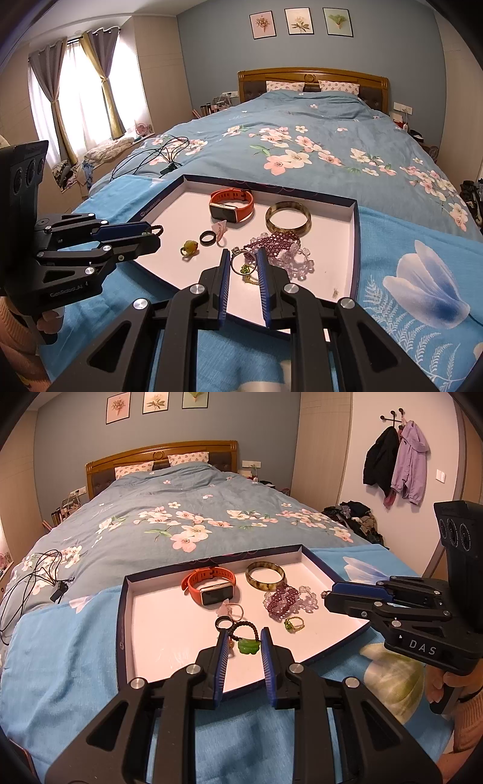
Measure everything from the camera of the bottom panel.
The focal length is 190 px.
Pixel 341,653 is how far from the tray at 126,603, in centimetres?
About 27.4 centimetres apart.
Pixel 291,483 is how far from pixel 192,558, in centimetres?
About 248.5 centimetres apart.
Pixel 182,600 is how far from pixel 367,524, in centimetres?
About 167.6 centimetres apart.
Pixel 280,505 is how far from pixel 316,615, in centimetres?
About 87.9 centimetres apart.
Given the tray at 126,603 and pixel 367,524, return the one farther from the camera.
It's pixel 367,524.
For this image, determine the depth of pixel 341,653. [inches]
Close to 7.4 inches.
